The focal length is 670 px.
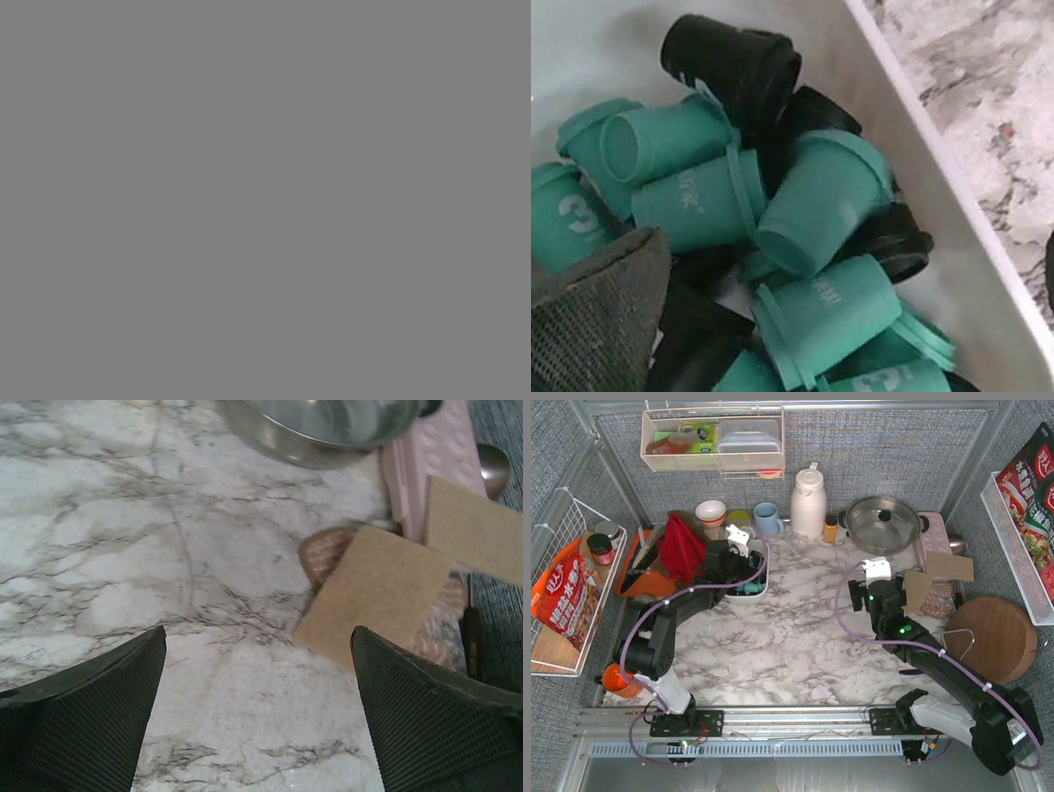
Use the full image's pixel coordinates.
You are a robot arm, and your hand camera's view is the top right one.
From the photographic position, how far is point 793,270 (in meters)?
0.216

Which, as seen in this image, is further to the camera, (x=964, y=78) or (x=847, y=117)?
(x=964, y=78)

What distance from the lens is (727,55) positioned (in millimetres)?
226

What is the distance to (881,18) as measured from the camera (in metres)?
0.295

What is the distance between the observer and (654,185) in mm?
228

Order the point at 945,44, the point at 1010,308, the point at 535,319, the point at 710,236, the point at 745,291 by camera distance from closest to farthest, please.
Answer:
the point at 535,319 < the point at 1010,308 < the point at 710,236 < the point at 745,291 < the point at 945,44

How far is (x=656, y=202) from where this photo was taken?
0.735ft

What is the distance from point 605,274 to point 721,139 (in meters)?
0.124

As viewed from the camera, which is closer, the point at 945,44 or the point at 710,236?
the point at 710,236

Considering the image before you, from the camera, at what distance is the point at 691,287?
22.3 centimetres

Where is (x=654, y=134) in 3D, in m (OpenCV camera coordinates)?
(-0.046, -0.021, 0.228)

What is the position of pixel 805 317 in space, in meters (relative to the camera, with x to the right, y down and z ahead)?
(0.004, 0.037, 0.206)

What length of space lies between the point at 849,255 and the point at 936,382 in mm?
52

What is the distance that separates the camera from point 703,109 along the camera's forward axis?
9.50 inches

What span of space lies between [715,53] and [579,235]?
0.082 metres

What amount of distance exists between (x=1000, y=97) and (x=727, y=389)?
0.164 meters

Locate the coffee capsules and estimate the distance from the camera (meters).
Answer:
[812,221], 0.204 meters

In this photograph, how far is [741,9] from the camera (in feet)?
0.937
